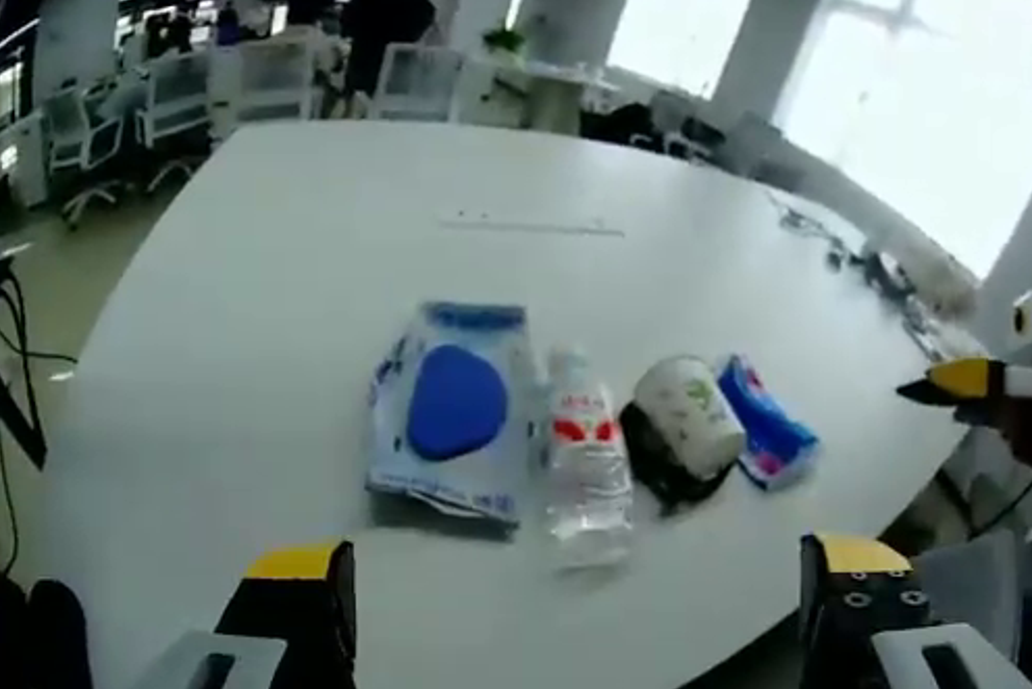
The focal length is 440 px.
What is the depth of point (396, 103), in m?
1.84
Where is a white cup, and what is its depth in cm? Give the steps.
Position in the image: (677, 394)
Opposite edges: (657, 365), (731, 464)
Apparent span = √((731 - 657)² + (464 - 365)²) = 124 px
Actual span ≈ 9.7 cm
Distance from the camera = focal length × actual span / apparent span = 440 × 9.7 / 124 = 34.4 cm
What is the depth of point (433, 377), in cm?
34.1
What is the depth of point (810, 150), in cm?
227.3
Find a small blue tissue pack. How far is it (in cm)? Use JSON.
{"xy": [454, 390], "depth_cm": 33.9}
